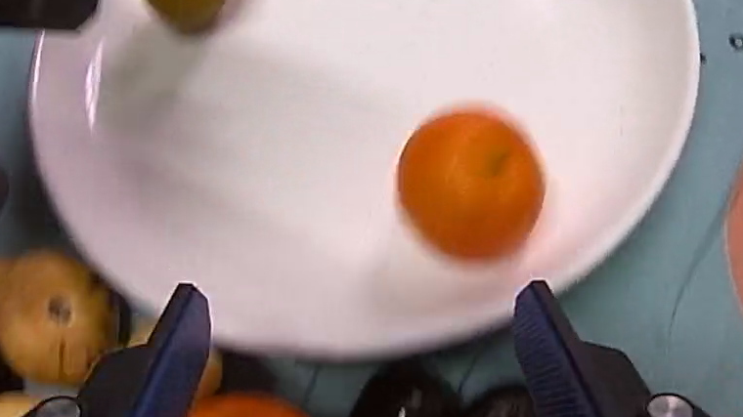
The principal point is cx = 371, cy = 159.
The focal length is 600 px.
### Find the tangerine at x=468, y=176 in the camera frame (x right, y down, z forward) and report its coordinates in centimeters.
(2.8, 0.9, 16.4)

